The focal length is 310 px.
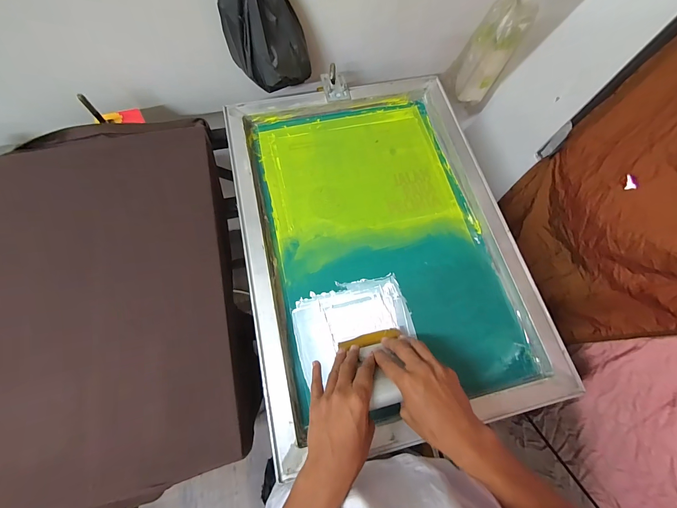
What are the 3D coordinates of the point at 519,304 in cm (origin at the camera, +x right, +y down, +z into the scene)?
(30.6, 8.6, 52.7)

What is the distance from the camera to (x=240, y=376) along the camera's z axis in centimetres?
50.2

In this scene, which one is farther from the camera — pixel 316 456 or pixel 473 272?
pixel 473 272

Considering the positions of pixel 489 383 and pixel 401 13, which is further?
pixel 401 13

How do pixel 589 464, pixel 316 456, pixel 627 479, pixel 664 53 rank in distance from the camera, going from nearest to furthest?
pixel 316 456, pixel 664 53, pixel 627 479, pixel 589 464

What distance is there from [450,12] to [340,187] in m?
0.479

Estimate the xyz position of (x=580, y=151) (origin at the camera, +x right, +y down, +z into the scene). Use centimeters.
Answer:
(48.8, -20.6, 62.9)

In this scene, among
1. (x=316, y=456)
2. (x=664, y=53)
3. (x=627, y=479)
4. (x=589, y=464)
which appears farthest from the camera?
(x=589, y=464)

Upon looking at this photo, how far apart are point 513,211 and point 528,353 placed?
0.463m

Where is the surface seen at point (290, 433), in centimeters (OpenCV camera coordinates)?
(-6.7, 24.9, 43.4)

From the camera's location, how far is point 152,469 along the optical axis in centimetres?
44.9

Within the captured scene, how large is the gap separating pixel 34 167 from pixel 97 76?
24.4 centimetres

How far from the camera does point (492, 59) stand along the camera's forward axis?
752mm

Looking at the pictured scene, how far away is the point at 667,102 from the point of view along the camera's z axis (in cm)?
46.5

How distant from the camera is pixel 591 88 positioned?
0.602 meters

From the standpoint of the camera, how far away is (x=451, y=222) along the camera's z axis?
586mm

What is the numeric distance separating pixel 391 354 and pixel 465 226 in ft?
0.997

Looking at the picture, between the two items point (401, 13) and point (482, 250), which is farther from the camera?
point (401, 13)

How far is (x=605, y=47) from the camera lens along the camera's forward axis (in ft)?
1.849

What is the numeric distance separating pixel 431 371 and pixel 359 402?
92 millimetres

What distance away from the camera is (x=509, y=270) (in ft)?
1.765

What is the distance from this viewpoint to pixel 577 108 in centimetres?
63.9

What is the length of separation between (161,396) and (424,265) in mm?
481
